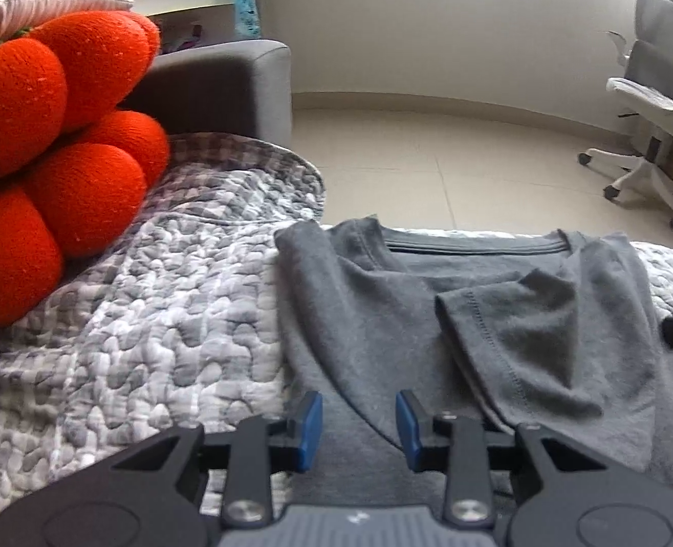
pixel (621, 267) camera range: 249 mm
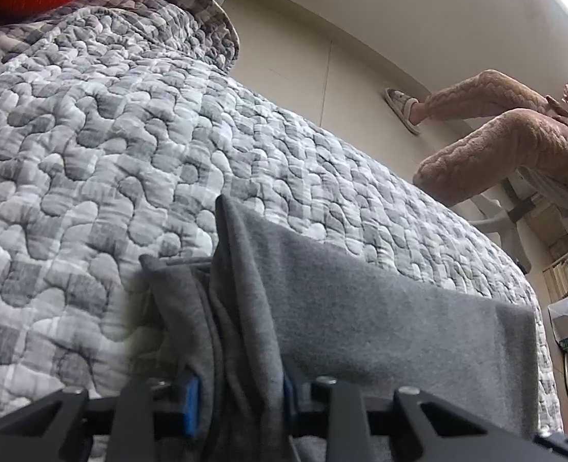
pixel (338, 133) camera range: 1276 mm
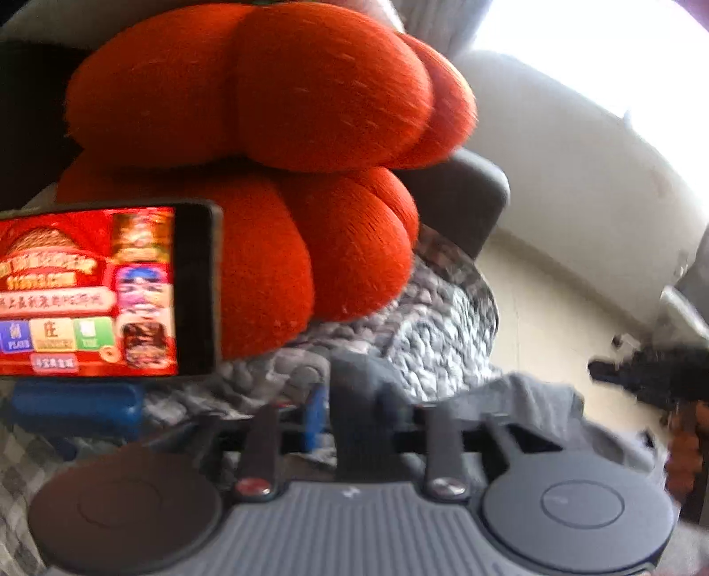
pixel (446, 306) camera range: 349 mm
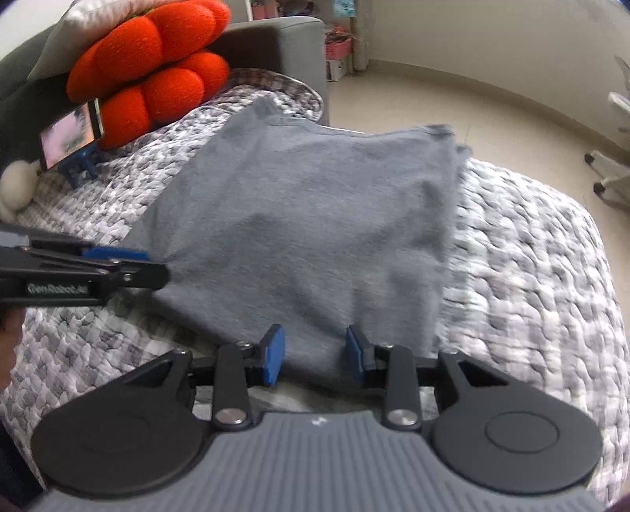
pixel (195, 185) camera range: 263 mm
